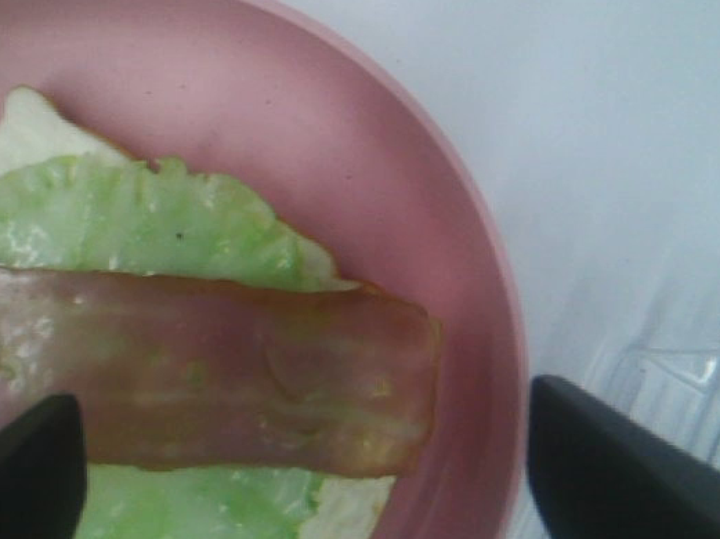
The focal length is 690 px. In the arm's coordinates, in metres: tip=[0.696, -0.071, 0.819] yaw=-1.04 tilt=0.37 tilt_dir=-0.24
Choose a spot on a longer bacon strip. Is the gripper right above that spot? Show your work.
Longer bacon strip: at (188, 372)
Spot straight below the gripper: (251, 376)
Offset right in the image ≈ -0.014 m
Offset up in the image ≈ 0.001 m
Image right, in the arm's axes = (cos(yaw), sin(yaw)) = (cos(-1.04), sin(-1.04)) = (0.506, -0.862)
Image up, in the arm's axes = (-sin(yaw), cos(yaw)) = (0.862, 0.506)
Move = offset right × image right + offset up × image up = -0.014 × (0.506, -0.862) + 0.001 × (0.862, 0.506) = (-0.006, 0.013) m
Goal = tip + move = (0.696, -0.071) + (-0.006, 0.013) = (0.690, -0.058) m
Distance to move = √((-0.006)² + 0.013²) = 0.014 m
Lined up (within 0.02 m)? 0.014 < 0.02, so yes
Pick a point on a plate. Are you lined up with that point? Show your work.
Plate: at (194, 68)
Spot straight below the gripper: (251, 376)
Offset right in the image ≈ -0.007 m
Offset up in the image ≈ 0.074 m
Image right, in the arm's axes = (cos(yaw), sin(yaw)) = (cos(-1.04), sin(-1.04)) = (0.506, -0.862)
Image up, in the arm's axes = (-sin(yaw), cos(yaw)) = (0.862, 0.506)
Move = offset right × image right + offset up × image up = -0.007 × (0.506, -0.862) + 0.074 × (0.862, 0.506) = (0.060, 0.043) m
Goal = tip + move = (0.696, -0.071) + (0.060, 0.043) = (0.756, -0.028) m
Distance to move = √(0.060² + 0.043²) = 0.074 m
Lined up (within 0.02 m)? 0.074 ≥ 0.02, so no
